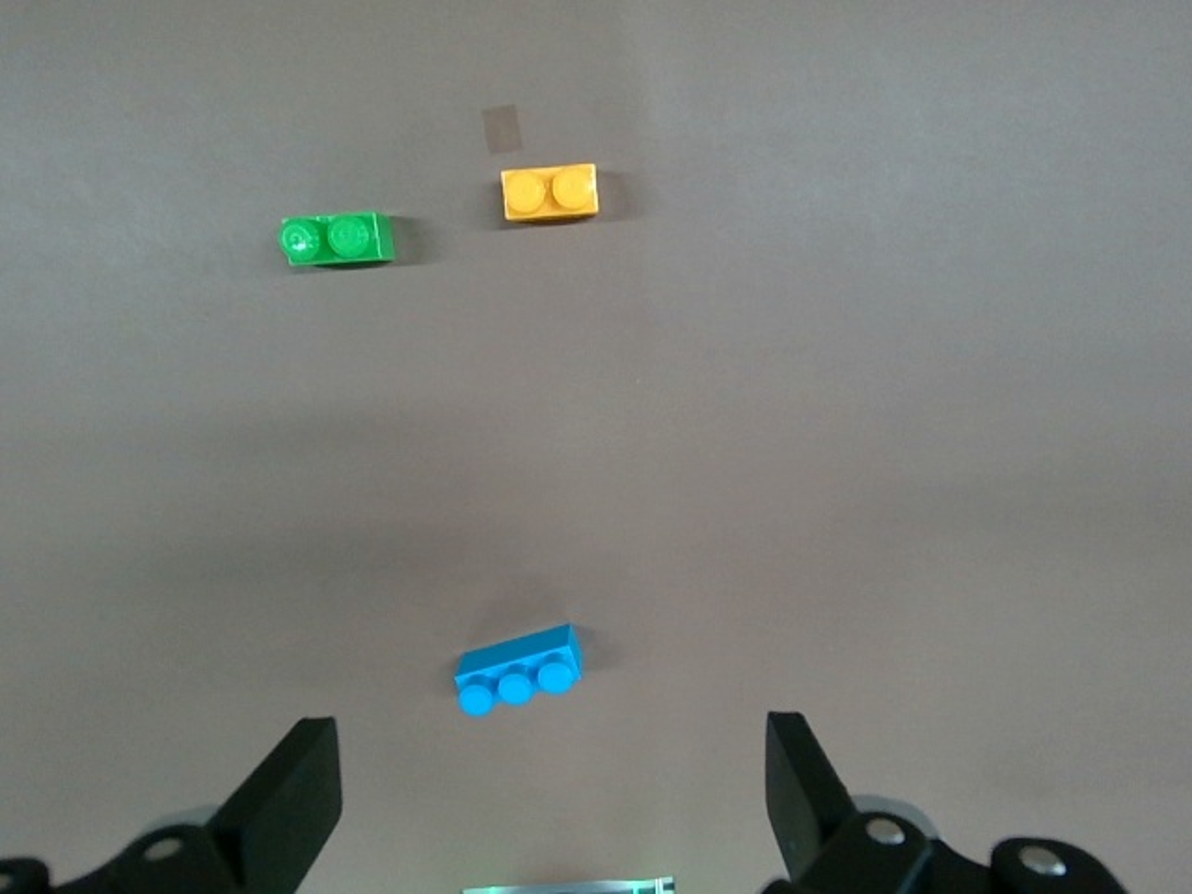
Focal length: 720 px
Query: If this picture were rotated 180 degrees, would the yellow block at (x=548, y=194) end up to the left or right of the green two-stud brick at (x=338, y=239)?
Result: left
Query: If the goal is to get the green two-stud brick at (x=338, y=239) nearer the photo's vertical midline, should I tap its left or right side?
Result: left
